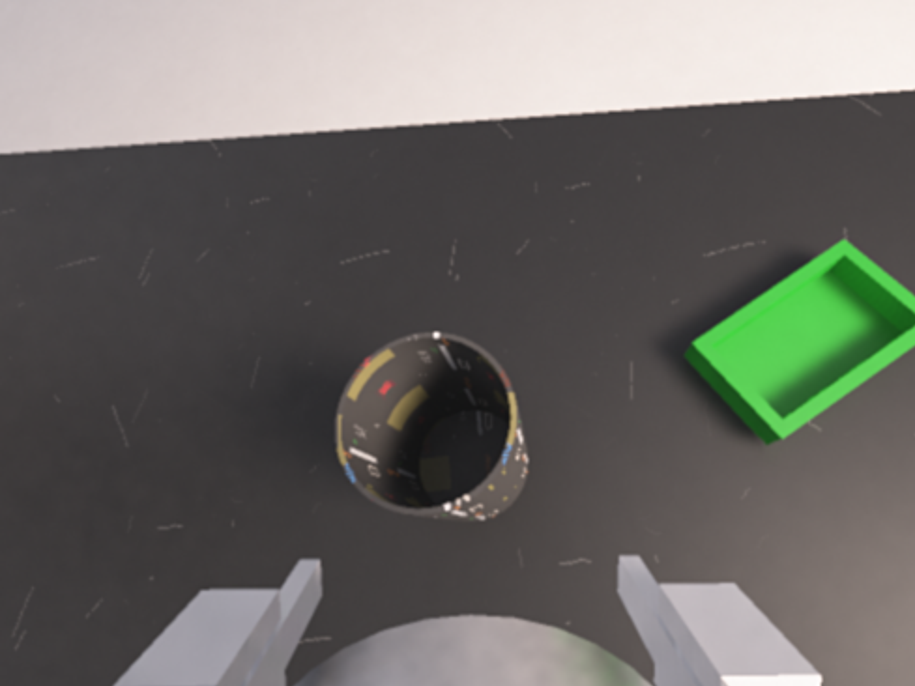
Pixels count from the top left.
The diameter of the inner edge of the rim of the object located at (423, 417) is 75 millimeters.
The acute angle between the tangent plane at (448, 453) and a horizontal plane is 0 degrees.
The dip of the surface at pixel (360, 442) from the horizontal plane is 90 degrees.
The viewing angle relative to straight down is 26 degrees.
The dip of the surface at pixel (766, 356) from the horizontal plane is 0 degrees.
